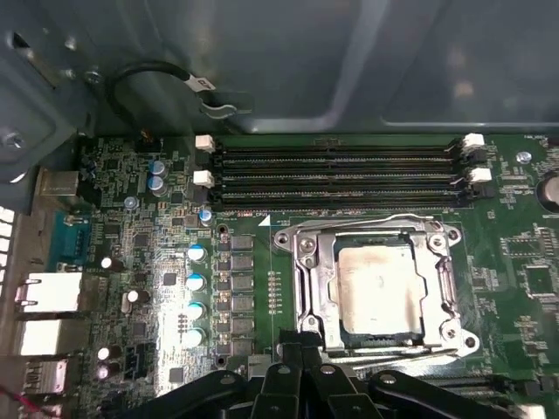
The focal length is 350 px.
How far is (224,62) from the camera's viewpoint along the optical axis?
0.501 ft

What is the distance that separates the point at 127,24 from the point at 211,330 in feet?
0.457

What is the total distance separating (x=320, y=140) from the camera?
20.3cm

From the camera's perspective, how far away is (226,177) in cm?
19.3

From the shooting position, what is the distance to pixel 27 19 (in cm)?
11.3

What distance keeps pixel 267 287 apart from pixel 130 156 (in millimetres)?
108

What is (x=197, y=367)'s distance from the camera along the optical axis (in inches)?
6.64

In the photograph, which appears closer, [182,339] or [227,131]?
[182,339]

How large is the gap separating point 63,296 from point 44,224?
0.041 m

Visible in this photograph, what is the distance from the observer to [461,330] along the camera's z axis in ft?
0.579

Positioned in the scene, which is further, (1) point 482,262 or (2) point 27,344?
(1) point 482,262

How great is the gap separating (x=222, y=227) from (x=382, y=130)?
0.110 m

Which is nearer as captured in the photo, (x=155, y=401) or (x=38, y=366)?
(x=155, y=401)

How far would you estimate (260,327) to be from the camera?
17.5 cm

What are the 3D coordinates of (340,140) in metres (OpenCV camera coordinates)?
(0.037, -0.044, 0.204)

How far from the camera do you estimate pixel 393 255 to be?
179 mm

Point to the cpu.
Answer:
[380,291]

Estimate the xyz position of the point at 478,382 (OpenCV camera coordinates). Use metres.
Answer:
(0.099, 0.083, 0.169)

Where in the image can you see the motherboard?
[141,289]
